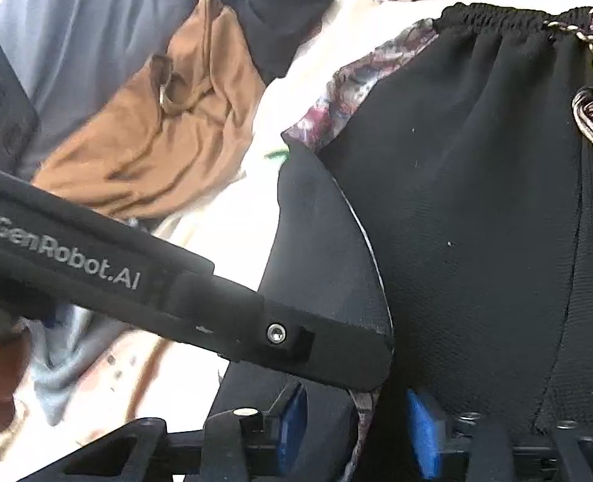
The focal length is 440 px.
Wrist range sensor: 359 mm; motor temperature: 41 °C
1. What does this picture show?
A black gripper is held over a black garment with a gathered waistband, with other clothes lying nearby.
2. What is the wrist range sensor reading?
The wrist range sensor reads 359 mm.
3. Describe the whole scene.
A black garment with an elastic-looking waistband is spread out on a pale, patterned fabric surface, with a strip of floral fabric showing along its edge. Brown, grey and blue-grey clothes lie in a heap to the left. A black gripper with blue-tipped fingers reaches in from the left and bottom of the view.
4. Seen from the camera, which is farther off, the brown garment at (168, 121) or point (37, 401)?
The brown garment at (168, 121) lies farther out.
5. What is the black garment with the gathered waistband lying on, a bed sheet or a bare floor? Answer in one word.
Sheet
